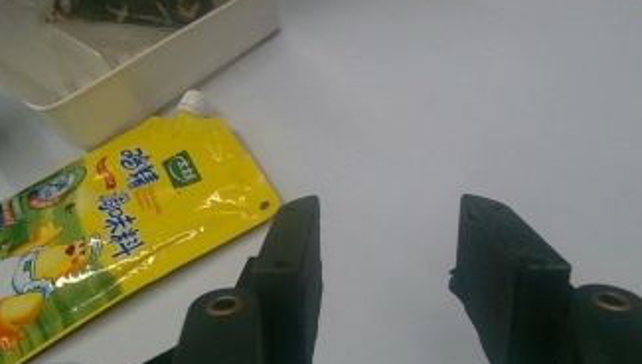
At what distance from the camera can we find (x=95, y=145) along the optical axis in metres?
0.34

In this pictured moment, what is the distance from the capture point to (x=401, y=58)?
1.133ft

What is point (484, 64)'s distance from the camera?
0.32 meters

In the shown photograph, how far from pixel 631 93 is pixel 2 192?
1.531 ft

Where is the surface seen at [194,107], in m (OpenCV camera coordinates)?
(-0.095, -0.056, 0.336)

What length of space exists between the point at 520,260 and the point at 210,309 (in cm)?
5.2

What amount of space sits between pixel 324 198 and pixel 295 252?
18.8cm

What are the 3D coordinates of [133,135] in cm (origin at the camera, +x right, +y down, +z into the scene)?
(-14.3, -3.5, 34.2)

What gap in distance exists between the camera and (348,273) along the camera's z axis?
0.23 m

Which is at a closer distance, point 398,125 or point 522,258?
point 522,258

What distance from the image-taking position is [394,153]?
0.28 meters

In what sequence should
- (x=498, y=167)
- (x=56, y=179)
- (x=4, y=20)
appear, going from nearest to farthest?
(x=498, y=167) → (x=56, y=179) → (x=4, y=20)

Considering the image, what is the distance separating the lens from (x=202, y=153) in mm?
310

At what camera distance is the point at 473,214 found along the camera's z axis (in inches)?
3.47

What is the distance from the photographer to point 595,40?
0.30 m

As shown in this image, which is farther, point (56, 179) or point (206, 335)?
point (56, 179)

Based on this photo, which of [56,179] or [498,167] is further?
[56,179]

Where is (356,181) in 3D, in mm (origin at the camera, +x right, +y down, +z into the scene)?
(23, 0, 271)

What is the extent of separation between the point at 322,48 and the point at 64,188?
0.23 m

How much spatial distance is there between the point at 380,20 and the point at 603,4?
18.2 centimetres

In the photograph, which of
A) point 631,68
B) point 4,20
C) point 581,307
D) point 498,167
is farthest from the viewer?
point 4,20

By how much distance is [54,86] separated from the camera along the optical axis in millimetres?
422
